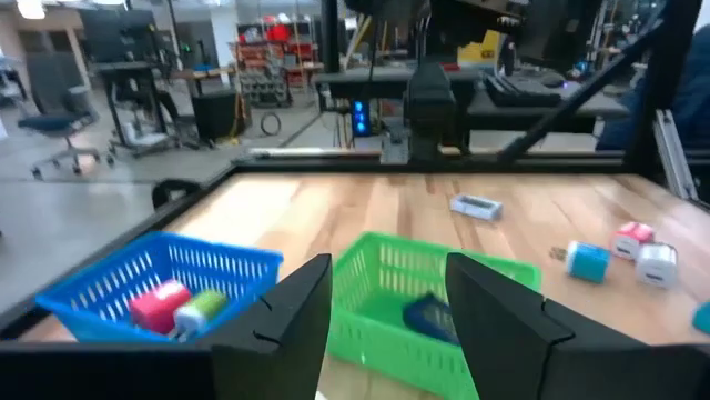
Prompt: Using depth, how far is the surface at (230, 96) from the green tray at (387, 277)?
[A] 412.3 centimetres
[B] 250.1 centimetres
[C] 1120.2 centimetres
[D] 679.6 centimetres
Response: A

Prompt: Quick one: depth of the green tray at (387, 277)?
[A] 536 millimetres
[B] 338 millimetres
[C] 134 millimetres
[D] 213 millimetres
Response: B

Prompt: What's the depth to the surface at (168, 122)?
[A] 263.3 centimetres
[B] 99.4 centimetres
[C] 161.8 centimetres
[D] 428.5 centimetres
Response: D

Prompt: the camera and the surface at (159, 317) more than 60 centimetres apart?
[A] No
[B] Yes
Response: A

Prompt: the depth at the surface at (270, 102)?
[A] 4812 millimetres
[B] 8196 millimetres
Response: A

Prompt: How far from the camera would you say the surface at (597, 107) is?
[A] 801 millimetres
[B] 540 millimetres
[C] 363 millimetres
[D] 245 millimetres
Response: A

